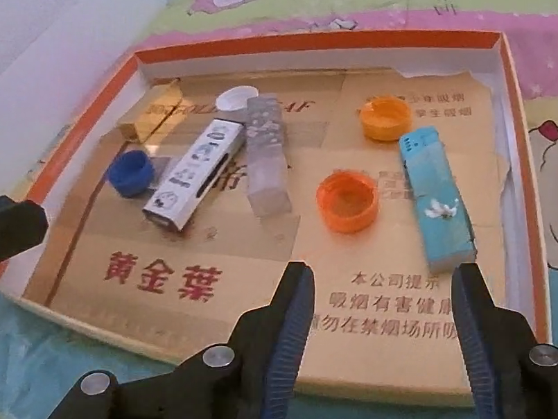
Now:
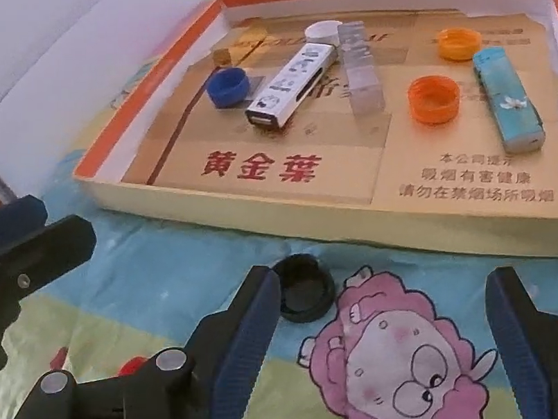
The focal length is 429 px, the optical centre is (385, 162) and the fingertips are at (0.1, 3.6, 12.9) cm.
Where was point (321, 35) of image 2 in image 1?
[233, 107]
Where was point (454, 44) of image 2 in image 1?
[382, 118]
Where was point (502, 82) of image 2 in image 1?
[430, 179]
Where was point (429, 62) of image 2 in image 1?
[350, 144]
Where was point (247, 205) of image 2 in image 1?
[142, 327]
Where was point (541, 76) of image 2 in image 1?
[481, 161]
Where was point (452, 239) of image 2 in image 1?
[359, 387]
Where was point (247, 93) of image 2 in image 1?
[151, 180]
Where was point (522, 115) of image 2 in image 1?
[451, 226]
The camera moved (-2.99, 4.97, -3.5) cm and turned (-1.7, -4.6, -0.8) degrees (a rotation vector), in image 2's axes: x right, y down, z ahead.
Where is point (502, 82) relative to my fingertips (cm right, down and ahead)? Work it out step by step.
In image 1: (430, 179)
Lens distortion: small
With the camera's turn undone = (430, 179) rotated by (1.7, 4.6, 0.8) degrees = (465, 167)
Shift in y = 167 − 82 = 85 px
Pixels from centre = 167 − 162 = 5 px
Depth = (focal length × move down − pixels from centre × move ahead) / shift = (429 × 4.97 − 5 × (-3.5)) / 85 = (2132.13 − (-17.5)) / 85 = 2149.63 / 85 = 25.3 cm
Right of the camera ≈ 7.2 cm
Down from the camera ≈ -4.9 cm
From the fingertips = (right, down, depth) − fingertips = (7.2, -4.9, 25.3) − (0.1, 3.6, 12.9) = (7.1, -8.5, 12.4) cm
Between the fingers? no
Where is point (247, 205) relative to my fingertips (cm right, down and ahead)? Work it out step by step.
In image 1: (142, 327)
Lens distortion: too large to triangulate
Depth by eye ≈ 18.9 cm
Right of the camera ≈ -6.4 cm
Down from the camera ≈ 2.0 cm
From the fingertips = (right, down, depth) − fingertips = (-6.4, 2.0, 18.9) − (0.1, 3.6, 12.9) = (-6.5, -1.6, 6.0) cm
Between the fingers? no
